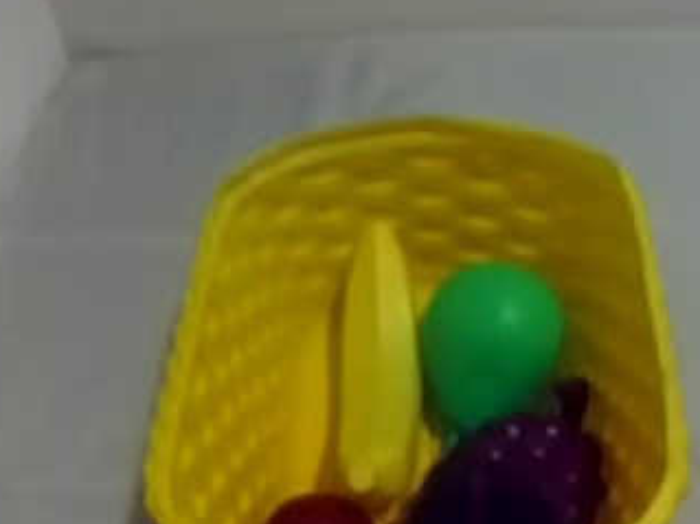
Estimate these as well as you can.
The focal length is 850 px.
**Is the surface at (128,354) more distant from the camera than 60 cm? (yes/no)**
no

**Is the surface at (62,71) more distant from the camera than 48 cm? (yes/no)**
yes

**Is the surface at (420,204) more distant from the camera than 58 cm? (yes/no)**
no

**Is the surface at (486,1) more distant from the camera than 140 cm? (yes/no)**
no

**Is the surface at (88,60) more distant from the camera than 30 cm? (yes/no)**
yes

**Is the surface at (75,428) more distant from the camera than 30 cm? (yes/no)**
yes

